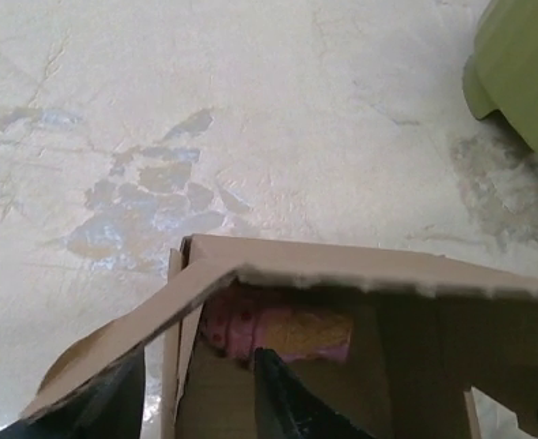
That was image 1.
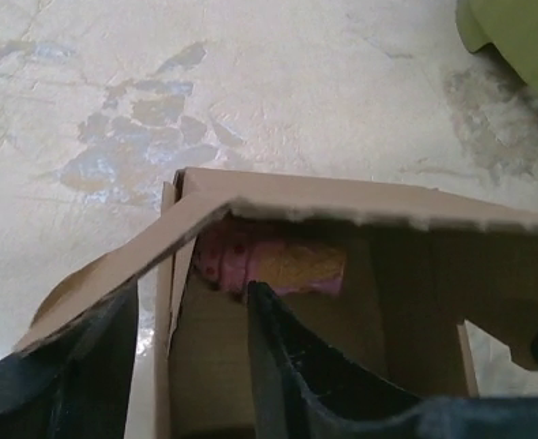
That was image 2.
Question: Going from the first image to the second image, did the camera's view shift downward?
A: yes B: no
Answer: A

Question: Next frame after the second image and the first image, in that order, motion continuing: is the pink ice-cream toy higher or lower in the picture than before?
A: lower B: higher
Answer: A

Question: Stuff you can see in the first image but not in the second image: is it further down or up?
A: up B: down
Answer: A

